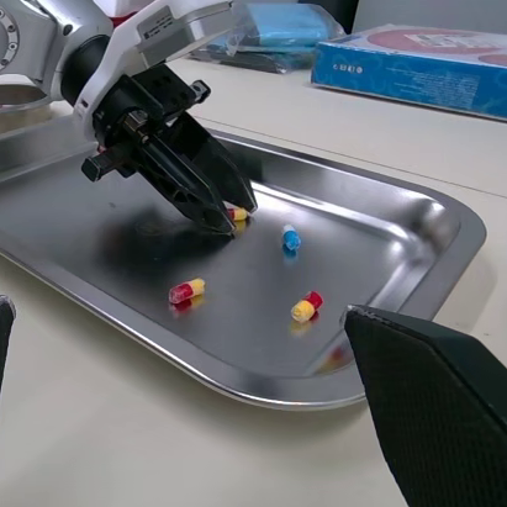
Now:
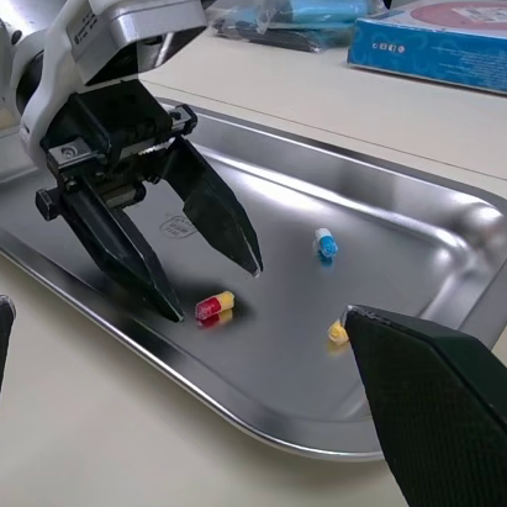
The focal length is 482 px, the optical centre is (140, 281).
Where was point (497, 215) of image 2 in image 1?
[442, 209]
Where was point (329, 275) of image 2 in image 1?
[293, 265]
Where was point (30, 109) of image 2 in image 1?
moved
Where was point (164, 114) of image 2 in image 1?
moved
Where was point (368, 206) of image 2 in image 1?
[330, 206]
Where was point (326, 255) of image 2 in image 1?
[290, 248]
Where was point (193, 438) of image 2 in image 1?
[169, 403]
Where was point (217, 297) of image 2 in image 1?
[189, 283]
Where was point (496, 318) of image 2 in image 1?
[439, 294]
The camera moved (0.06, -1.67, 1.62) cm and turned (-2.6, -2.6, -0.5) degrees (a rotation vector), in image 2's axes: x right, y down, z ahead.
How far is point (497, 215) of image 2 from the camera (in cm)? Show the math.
In image 1: (442, 209)
Lens distortion: too large to triangulate
Estimated depth ≈ 23.2 cm
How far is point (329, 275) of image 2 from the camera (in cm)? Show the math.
In image 1: (293, 265)
Lens distortion: small
Without the rotation = (293, 265) rotated by (2.6, 2.6, 0.5) degrees = (318, 244)
Shift in y = 244 − 275 = -31 px
Pixels from centre = 244 − 281 = -37 px
Depth = (focal length × move down − pixels from centre × move ahead) / shift = (482 × (-1.67) − (-37) × 1.62) / (-31) = (-804.94 − (-59.94)) / (-31) = -745 / (-31) = 24.0 cm
